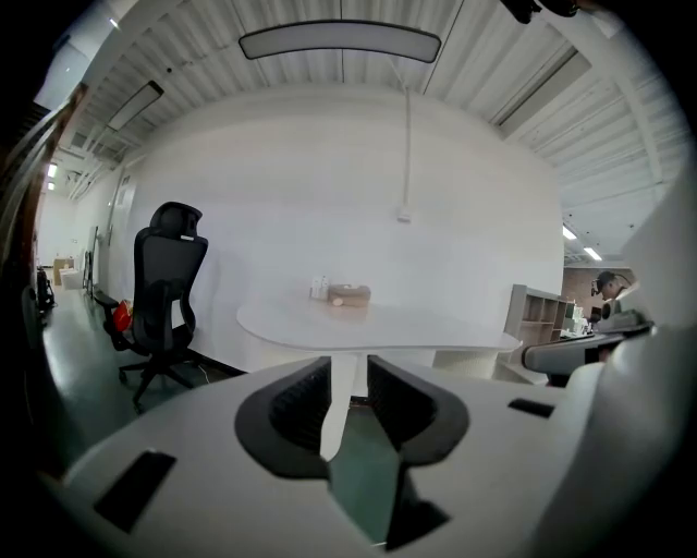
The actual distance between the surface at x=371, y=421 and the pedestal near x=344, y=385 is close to 24 inches.
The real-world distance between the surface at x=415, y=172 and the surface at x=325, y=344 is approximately 45 inches.
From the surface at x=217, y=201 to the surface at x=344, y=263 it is 40 inches.
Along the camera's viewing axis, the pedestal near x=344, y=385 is 21 inches out.
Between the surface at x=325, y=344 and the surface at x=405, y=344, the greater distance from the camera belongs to the surface at x=405, y=344.
